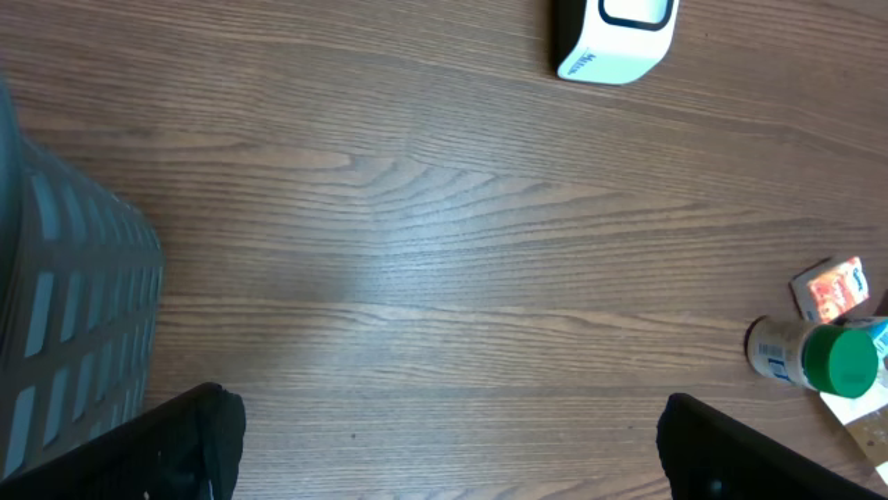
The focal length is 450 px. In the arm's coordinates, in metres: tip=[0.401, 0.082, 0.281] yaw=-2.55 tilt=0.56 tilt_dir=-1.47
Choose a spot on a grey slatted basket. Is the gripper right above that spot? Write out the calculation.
Grey slatted basket: at (81, 256)
Spot straight below the gripper: (343, 300)
Error right in the image: about -0.113 m
Error up in the image: about 0.033 m
Image right, in the arm's axes = (cos(yaw), sin(yaw)) = (cos(-2.55), sin(-2.55)) = (-0.830, -0.558)
Image up, in the arm's axes = (-sin(yaw), cos(yaw)) = (0.558, -0.830)
Move = error right * image right + error up * image up = -0.113 * (-0.830, -0.558) + 0.033 * (0.558, -0.830) = (0.112, 0.036) m
Goal = tip + move = (0.401, 0.082) + (0.112, 0.036) = (0.513, 0.118) m
Length of the move = sqrt(0.112^2 + 0.036^2) = 0.118 m
Lined up (within 0.02 m)? 0.118 >= 0.02, so no
